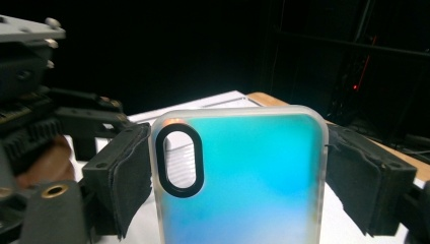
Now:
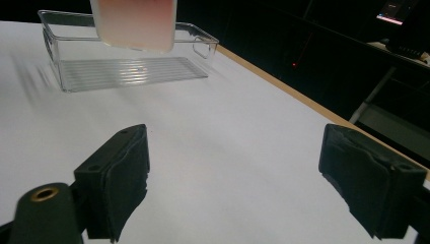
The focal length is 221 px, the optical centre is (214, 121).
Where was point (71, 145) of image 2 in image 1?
out of view
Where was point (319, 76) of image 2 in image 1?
[392, 96]
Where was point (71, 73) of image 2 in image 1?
hidden
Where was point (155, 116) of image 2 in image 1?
hidden
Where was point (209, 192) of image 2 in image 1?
out of view
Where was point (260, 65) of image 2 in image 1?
[316, 96]
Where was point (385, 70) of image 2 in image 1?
out of view
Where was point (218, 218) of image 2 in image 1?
out of view
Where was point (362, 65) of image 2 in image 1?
out of view
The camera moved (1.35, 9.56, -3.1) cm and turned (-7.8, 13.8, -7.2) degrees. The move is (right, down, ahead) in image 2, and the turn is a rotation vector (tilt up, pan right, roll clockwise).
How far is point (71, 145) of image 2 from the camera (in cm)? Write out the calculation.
In image 1: out of view, so can't triangulate
Depth ≈ 22.5 cm
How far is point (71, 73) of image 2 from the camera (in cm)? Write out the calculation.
In image 1: hidden, so can't triangulate
Depth ≈ 32.4 cm
